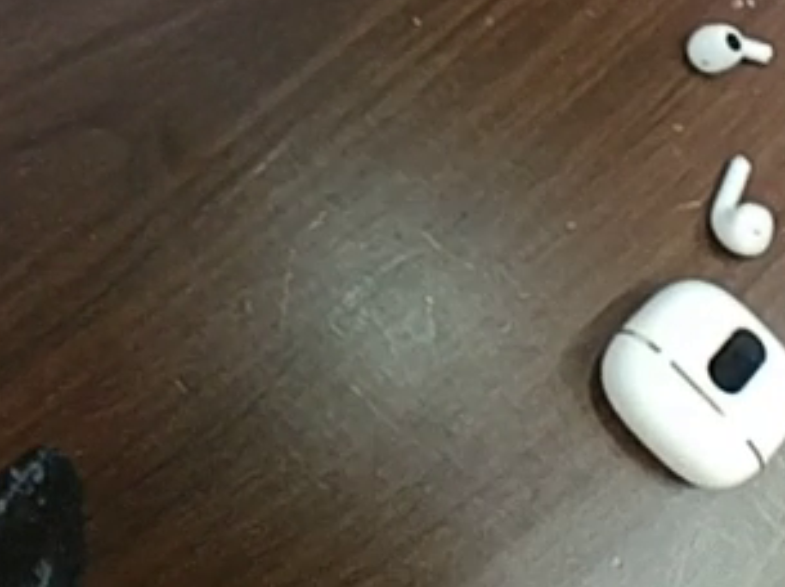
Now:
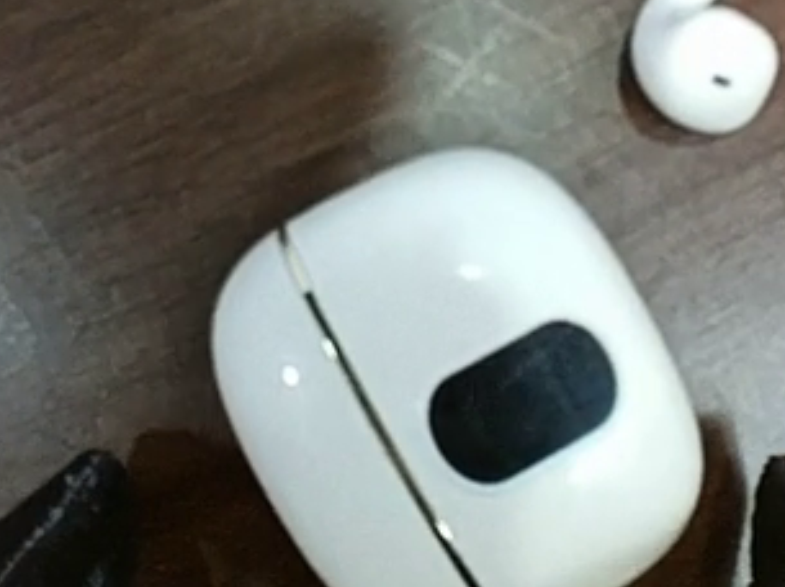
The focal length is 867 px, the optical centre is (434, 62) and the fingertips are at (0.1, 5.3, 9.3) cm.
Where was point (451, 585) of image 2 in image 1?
[735, 438]
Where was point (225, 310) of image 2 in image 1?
[607, 368]
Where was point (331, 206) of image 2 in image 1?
[640, 313]
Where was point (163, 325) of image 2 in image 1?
[570, 396]
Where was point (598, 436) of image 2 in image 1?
[764, 369]
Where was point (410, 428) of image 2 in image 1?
[703, 378]
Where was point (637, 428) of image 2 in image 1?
[775, 365]
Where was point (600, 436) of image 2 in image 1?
[765, 369]
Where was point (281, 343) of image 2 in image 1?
[645, 364]
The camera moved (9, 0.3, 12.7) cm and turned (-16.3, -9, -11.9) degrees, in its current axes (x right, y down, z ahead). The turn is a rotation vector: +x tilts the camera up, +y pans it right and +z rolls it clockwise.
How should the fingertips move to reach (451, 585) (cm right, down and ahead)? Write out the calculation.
Same point in image 1: (735, 438)
Lens distortion: too large to triangulate
Depth by eye ≈ 7.5 cm
Right of the camera ≈ 0.2 cm
Down from the camera ≈ 5.2 cm
Offset = (right, down, depth) - fingertips = (0.2, 5.2, 7.5) - (0.1, 5.3, 9.3) = (0.1, -0.1, -1.8) cm
Is that point where the fingertips would close? yes
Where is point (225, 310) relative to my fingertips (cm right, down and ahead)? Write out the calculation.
Same point in image 1: (607, 368)
Lens distortion: noticeable, but triangulation still works here
With the camera's turn undone = (607, 368) rotated by (16.3, 9, 11.9) degrees = (697, 159)
Shift in x = 697 - 225 = 472 px
Pixels from centre = 697 - 434 = 263 px
Depth = (focal length × move right - pixels from centre × move ahead) / shift = (867 × 9 - 263 × 12.7) / 472 = (7803 - 3340.1) / 472 = 4462.9 / 472 = 9.5 cm
Right of the camera ≈ -2.4 cm
Down from the camera ≈ 2.8 cm
Offset = (right, down, depth) - fingertips = (-2.4, 2.8, 9.5) - (0.1, 5.3, 9.3) = (-2.5, -2.5, 0.2) cm
Is that point where the fingertips would close? no
